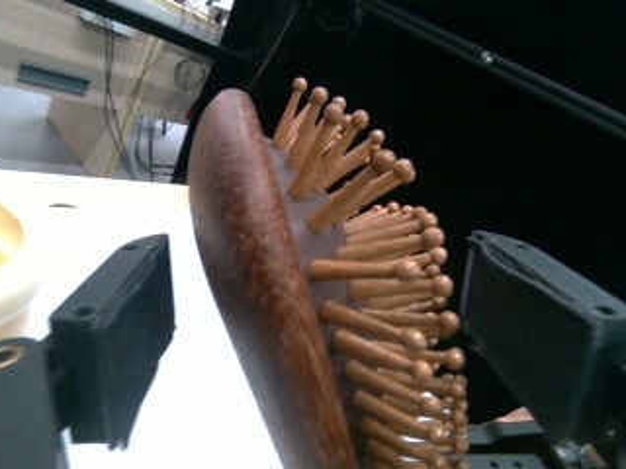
Which sits further from the lens, the point at [186, 307] or the point at [409, 36]?
Answer: point at [409, 36]
Which sits further from the lens, the point at [155, 30] or the point at [83, 208]?
Answer: point at [155, 30]
Which sits further from the lens, the point at [116, 155] or the point at [443, 34]?
Answer: point at [116, 155]
Need depth of the point at [120, 88] from the camera. (Unit: mm) Leave out the unit.
Answer: 1429
Checking: how far is the point at [443, 34] from the point at [83, 208]? (Unit: mm) Leave out the unit.
Answer: 1040
